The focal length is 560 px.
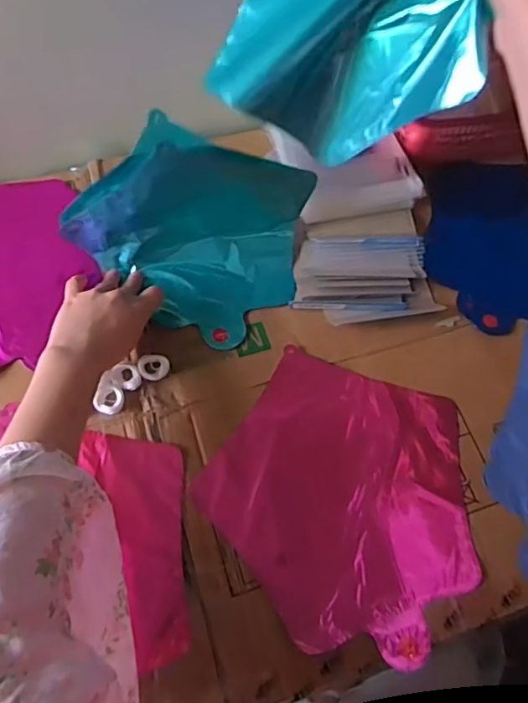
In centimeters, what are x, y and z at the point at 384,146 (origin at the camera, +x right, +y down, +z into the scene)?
(13.7, -23.5, 63.5)

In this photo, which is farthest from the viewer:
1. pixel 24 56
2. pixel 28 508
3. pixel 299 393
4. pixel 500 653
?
pixel 500 653

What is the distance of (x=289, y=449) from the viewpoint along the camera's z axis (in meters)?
0.50

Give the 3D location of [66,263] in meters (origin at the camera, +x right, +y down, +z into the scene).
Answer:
(-0.209, -0.093, 0.588)

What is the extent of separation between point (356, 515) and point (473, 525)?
0.10 meters

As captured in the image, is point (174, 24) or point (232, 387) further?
point (174, 24)

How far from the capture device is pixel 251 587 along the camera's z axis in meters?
0.45

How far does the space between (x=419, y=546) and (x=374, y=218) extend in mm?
388

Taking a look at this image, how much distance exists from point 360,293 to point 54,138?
1.291 ft

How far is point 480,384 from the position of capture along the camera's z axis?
0.54 meters

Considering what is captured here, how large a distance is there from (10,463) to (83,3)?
19.71 inches

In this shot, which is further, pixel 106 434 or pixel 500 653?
pixel 500 653

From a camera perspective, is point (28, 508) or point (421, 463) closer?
point (28, 508)

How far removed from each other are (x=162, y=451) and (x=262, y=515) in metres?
0.11

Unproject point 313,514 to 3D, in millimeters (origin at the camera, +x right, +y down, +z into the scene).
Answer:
(42, 140, 478)

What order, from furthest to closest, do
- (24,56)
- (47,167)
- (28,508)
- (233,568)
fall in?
1. (47,167)
2. (24,56)
3. (233,568)
4. (28,508)

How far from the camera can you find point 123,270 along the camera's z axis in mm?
575

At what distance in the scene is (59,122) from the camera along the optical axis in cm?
63.5

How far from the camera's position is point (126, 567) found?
443 millimetres

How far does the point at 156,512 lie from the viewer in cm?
47.0

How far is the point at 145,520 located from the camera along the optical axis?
0.47 metres

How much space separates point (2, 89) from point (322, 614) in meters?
0.60

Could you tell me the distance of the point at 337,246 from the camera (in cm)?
59.2
